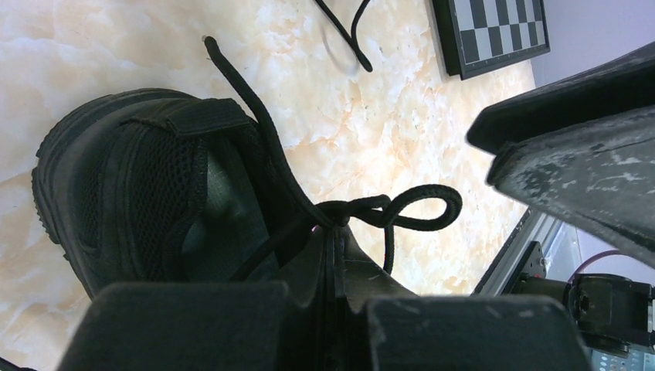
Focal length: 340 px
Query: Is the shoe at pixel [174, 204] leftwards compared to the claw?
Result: yes
